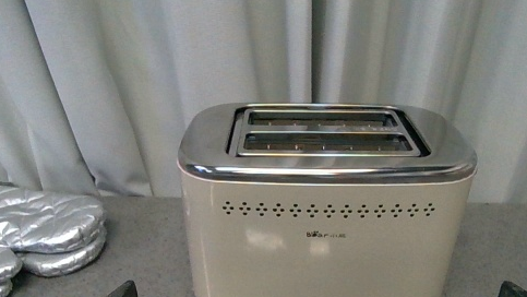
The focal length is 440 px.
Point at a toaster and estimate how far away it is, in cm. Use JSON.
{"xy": [324, 209], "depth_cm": 34.1}
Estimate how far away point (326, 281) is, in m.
0.381
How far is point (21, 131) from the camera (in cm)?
60.2
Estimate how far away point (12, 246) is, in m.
0.488
